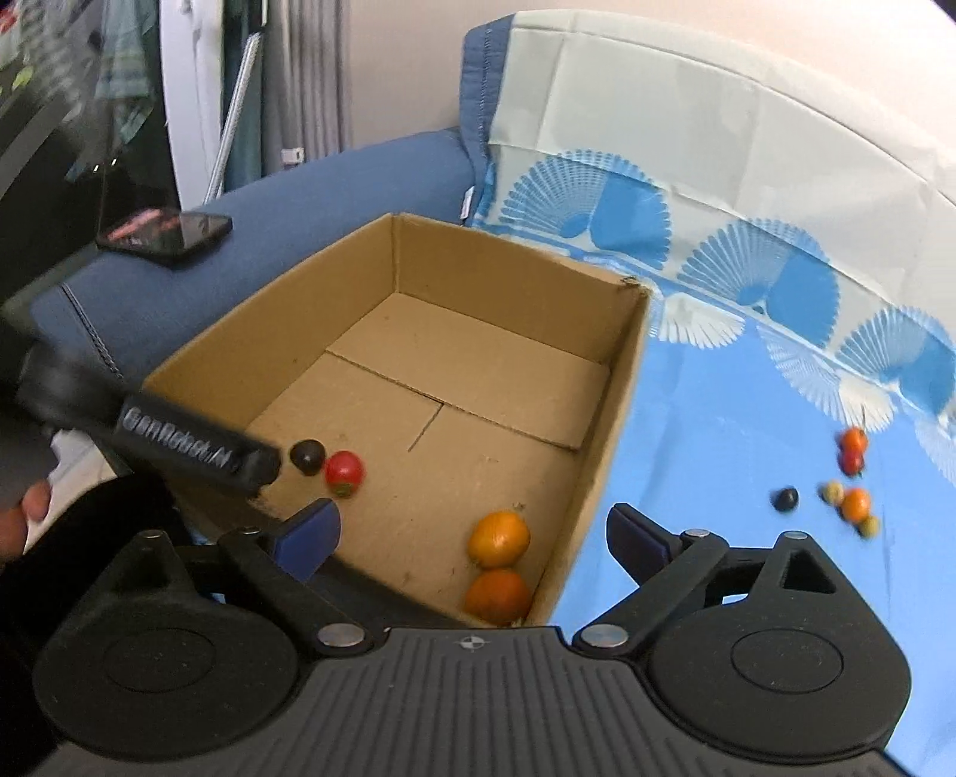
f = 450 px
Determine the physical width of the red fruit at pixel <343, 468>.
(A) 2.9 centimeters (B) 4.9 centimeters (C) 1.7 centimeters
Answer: A
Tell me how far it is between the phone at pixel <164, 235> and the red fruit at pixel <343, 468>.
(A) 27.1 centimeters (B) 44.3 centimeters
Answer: A
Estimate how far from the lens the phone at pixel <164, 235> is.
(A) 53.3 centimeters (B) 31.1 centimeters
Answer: B
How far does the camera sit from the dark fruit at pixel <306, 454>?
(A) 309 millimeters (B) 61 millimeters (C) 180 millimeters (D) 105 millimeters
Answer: A
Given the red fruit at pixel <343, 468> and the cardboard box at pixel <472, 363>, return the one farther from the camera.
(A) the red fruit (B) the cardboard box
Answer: B
